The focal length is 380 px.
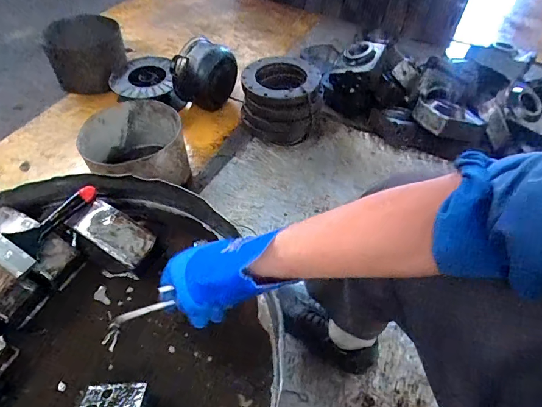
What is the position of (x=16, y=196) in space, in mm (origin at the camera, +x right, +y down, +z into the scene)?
(-415, -11, 620)

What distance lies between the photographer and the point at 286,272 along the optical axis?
40.4cm

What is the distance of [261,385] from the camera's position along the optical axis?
0.504 meters

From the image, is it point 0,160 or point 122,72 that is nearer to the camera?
point 0,160

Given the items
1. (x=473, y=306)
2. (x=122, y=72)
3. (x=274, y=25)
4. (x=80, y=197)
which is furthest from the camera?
(x=274, y=25)

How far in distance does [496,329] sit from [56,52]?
62.46 inches

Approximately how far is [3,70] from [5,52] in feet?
0.591

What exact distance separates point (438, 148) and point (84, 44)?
1301 millimetres

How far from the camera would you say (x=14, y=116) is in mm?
1427

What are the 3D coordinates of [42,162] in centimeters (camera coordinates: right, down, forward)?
(-75.1, -13.3, 124.7)

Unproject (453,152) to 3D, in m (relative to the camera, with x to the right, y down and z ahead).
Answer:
(0.616, -0.172, 1.282)

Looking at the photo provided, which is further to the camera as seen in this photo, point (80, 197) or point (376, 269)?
point (80, 197)

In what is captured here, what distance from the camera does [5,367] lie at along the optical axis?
50.2 cm

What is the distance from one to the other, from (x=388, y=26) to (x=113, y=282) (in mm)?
2435

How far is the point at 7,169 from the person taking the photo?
3.935 ft

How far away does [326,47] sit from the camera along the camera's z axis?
1.718m

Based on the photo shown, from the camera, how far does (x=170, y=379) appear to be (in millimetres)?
496

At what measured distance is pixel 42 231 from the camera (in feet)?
1.838

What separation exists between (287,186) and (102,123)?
1.969 ft

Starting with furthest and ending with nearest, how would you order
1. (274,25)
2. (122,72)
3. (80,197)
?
(274,25), (122,72), (80,197)

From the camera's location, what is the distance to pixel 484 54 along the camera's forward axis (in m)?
1.663

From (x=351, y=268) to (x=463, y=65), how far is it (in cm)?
155.6
